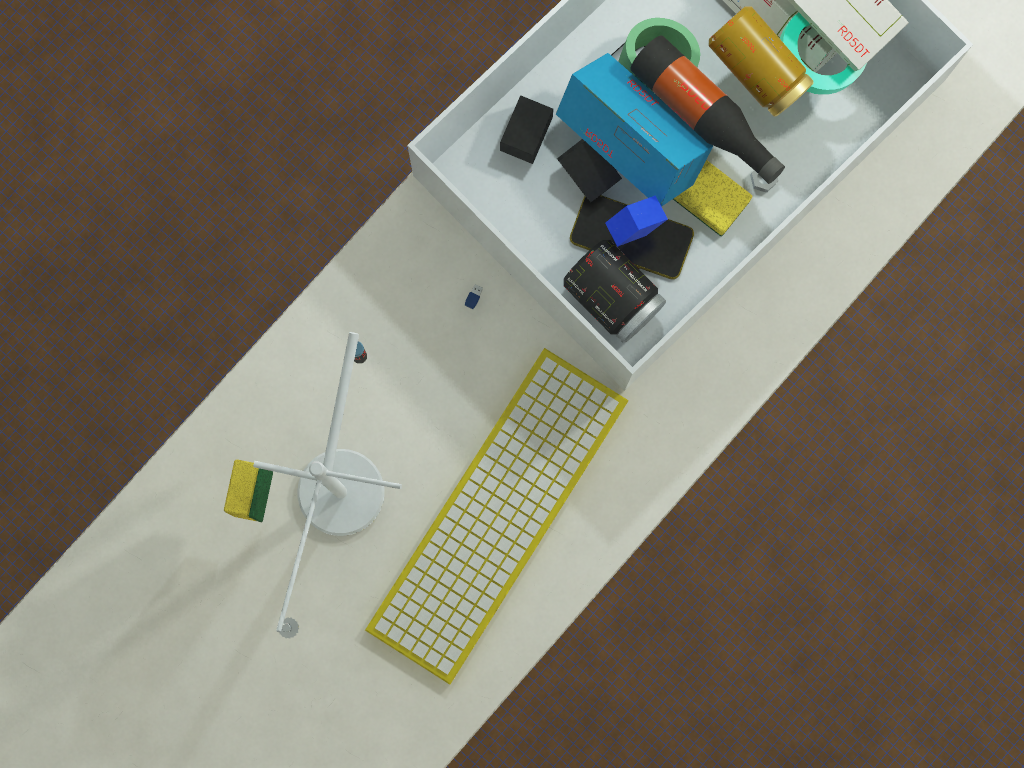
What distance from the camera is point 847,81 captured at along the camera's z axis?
266.2 cm

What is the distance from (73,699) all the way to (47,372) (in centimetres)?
83.7

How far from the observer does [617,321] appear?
8.720 ft

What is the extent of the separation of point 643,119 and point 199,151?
103.7cm

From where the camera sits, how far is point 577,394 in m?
2.705

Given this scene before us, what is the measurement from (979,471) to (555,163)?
1.013m

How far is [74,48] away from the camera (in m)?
3.434

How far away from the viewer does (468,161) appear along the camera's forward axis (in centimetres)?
275.8

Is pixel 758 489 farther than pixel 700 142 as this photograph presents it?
Yes

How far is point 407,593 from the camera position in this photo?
2672mm

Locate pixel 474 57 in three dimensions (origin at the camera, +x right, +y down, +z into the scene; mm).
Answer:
(-62, -540, 3435)

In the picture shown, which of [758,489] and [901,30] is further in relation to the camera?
[758,489]

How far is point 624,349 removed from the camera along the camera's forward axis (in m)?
2.727

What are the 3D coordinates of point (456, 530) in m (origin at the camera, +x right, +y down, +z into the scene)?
(-0.072, 0.189, 2.682)

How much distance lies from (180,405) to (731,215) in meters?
1.074

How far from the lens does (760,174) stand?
2.607 meters
